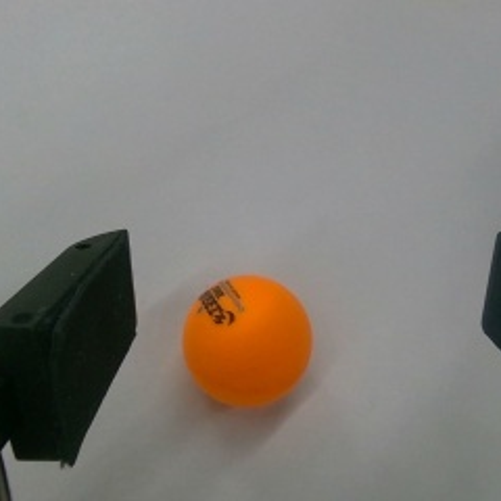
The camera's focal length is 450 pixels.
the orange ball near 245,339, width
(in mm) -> 38
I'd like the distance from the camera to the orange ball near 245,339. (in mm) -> 125
